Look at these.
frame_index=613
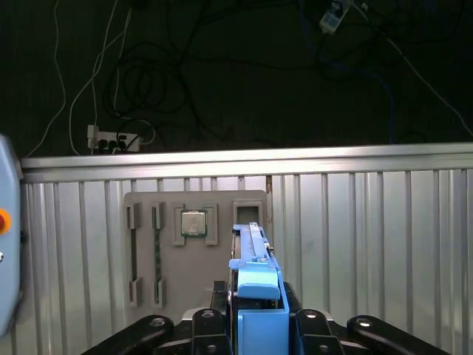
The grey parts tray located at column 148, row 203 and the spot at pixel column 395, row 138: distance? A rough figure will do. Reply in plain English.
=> Straight-line distance, the grey parts tray located at column 148, row 203 to the spot at pixel column 395, row 138: 116 centimeters.
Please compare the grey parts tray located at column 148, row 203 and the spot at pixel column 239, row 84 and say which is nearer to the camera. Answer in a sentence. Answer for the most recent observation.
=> Comparing the grey parts tray located at column 148, row 203 with the spot at pixel column 239, row 84, the nearer to the camera is the grey parts tray located at column 148, row 203.
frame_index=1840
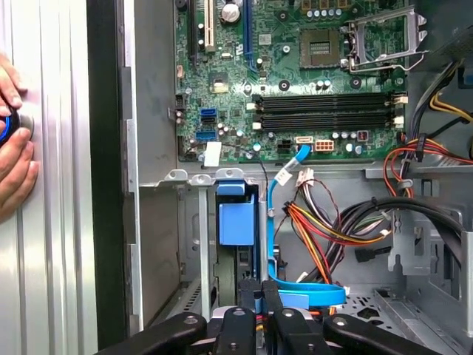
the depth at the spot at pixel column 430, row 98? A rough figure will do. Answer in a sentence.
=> The spot at pixel column 430, row 98 appears at a camera distance of 28 centimeters.
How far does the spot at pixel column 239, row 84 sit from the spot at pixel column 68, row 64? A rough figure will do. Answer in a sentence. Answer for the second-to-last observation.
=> The distance from the spot at pixel column 68, row 64 to the spot at pixel column 239, row 84 is 76 centimeters.
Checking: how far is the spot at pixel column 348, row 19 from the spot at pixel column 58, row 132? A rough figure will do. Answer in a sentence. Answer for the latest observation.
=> The direct distance between the spot at pixel column 348, row 19 and the spot at pixel column 58, row 132 works out to 36 centimeters.
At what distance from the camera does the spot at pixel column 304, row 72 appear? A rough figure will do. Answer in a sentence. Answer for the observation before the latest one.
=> The depth of the spot at pixel column 304, row 72 is 123 centimeters.
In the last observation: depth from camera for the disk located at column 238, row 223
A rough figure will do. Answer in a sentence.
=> The distance from the camera to the disk located at column 238, row 223 is 18 centimeters.
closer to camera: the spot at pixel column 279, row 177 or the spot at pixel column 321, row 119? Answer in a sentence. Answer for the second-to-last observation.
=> The spot at pixel column 279, row 177 and the spot at pixel column 321, row 119 differ in depth, and the closer of them is the spot at pixel column 279, row 177.
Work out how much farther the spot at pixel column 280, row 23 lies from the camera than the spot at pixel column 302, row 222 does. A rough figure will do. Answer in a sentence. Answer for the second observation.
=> The distance from the camera to the spot at pixel column 280, row 23 exceeds that to the spot at pixel column 302, row 222 by 5 centimeters.
